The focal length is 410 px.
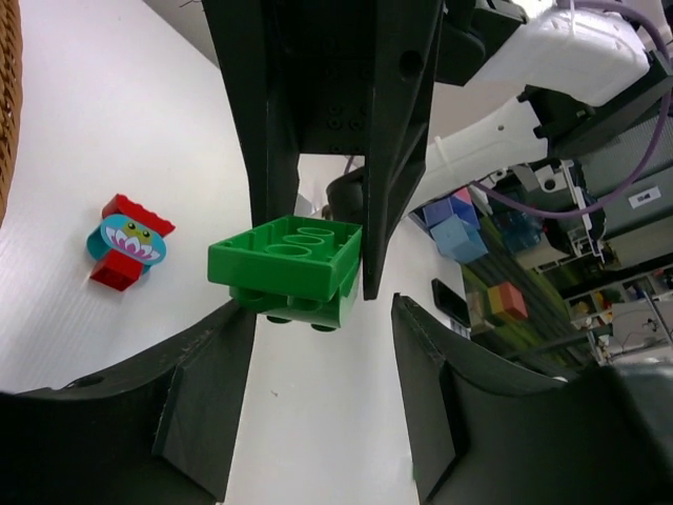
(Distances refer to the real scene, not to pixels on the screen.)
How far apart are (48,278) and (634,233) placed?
587.8 cm

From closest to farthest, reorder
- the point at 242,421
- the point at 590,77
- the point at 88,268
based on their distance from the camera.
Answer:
1. the point at 590,77
2. the point at 88,268
3. the point at 242,421

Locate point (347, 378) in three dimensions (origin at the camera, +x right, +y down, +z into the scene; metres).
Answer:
(0.010, 0.175, 0.573)

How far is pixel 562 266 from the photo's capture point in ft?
17.740

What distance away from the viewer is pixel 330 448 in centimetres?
49.8

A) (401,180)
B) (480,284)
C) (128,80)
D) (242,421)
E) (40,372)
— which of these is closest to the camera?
(401,180)

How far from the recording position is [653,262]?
16.362 feet

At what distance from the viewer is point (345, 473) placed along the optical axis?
1.636ft

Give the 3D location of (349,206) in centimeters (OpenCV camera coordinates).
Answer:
(1.1, -5.6, 50.4)

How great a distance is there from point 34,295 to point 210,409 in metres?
0.316

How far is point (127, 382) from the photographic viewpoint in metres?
0.073

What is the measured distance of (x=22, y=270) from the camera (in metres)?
0.332

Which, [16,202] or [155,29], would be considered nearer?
[16,202]

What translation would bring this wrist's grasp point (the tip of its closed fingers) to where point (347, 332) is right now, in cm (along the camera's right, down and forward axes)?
(1.7, 10.1, 46.7)

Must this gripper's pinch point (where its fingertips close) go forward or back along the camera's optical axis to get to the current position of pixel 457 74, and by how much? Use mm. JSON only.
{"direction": "forward", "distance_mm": 114}

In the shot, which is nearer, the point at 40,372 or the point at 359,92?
the point at 359,92

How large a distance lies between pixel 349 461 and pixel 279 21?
0.501 metres

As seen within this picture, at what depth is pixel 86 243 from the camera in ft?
1.245

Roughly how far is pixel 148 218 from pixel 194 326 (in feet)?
1.100

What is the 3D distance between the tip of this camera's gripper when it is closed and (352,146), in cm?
8.4

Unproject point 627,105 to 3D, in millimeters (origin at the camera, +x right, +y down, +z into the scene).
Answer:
(261, -134, 371)

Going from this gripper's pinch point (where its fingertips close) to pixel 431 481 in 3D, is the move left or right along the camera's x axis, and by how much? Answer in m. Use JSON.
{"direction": "right", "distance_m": 0.027}

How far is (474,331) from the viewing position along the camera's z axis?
9.240ft

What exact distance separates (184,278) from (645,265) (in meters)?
6.055

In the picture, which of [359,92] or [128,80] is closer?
[359,92]

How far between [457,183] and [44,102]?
0.444m

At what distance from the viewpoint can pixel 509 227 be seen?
4590 mm
